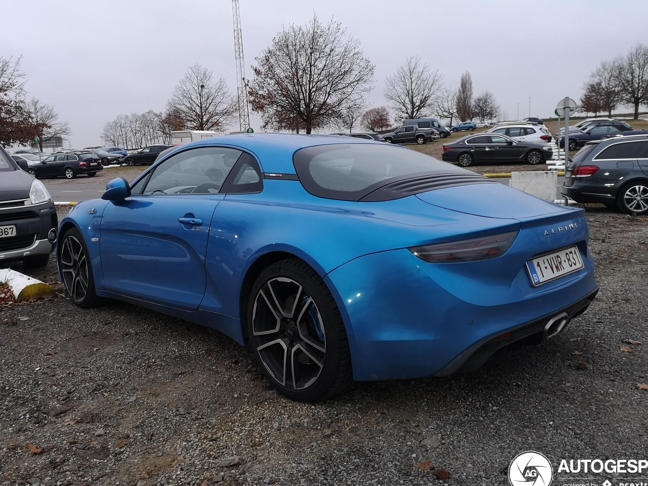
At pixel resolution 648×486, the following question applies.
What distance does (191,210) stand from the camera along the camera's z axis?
3.35m

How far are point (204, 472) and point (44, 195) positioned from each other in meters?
4.97

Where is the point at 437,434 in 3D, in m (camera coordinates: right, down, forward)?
(0.52, 0.88, 2.45)

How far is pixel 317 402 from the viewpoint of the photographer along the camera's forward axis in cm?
273

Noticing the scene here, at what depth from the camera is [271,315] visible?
2.89 metres

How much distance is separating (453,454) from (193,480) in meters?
1.11

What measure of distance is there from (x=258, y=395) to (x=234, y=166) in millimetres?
1413

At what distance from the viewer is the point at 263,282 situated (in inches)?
111

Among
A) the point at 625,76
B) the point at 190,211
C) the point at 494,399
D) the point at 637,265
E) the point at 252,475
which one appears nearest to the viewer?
the point at 252,475

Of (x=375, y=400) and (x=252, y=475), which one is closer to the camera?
(x=252, y=475)

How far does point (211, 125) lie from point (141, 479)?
56.5m

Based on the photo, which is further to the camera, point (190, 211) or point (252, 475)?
point (190, 211)

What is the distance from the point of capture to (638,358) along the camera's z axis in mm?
3165

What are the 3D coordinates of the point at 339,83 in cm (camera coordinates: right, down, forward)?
(108, -1099, 3627)

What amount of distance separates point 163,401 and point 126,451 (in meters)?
0.47

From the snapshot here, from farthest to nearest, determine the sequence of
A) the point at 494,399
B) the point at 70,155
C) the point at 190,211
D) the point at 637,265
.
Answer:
the point at 70,155 → the point at 637,265 → the point at 190,211 → the point at 494,399

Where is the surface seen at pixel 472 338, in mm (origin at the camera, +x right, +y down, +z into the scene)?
(646, 417, 2302)

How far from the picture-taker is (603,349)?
131 inches

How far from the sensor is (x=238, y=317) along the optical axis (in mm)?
3024

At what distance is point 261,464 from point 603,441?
4.89 feet

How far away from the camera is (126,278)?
3.91 m

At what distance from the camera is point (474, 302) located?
7.51ft

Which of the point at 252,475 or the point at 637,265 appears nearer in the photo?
the point at 252,475
